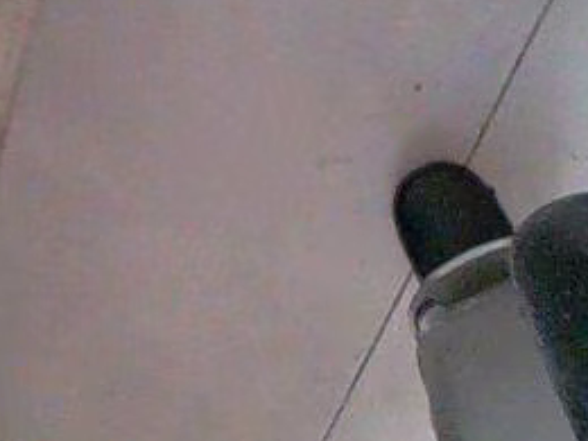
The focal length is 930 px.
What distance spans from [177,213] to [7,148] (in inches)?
5.43

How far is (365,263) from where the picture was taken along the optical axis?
0.663 meters

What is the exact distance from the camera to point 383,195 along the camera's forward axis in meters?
0.651

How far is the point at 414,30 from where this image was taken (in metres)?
0.623

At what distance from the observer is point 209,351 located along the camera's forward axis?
689 millimetres

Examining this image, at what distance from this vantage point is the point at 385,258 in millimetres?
661

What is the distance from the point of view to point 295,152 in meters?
0.649

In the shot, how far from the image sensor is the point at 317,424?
0.694 meters

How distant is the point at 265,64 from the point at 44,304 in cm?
25.1

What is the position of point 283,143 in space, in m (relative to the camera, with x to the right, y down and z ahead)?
(-0.008, -0.054, 0.649)

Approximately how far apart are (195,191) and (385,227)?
0.449 ft

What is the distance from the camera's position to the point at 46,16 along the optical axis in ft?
2.112

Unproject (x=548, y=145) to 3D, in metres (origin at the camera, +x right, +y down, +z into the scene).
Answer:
(0.167, -0.050, 0.633)

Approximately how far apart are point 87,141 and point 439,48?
0.843ft

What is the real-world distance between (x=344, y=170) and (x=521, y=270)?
1.778ft

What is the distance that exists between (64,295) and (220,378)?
0.441 feet

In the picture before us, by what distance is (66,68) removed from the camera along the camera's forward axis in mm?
651

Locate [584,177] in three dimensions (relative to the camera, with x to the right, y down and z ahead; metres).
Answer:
(0.191, -0.029, 0.637)

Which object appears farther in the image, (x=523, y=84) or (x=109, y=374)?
(x=109, y=374)
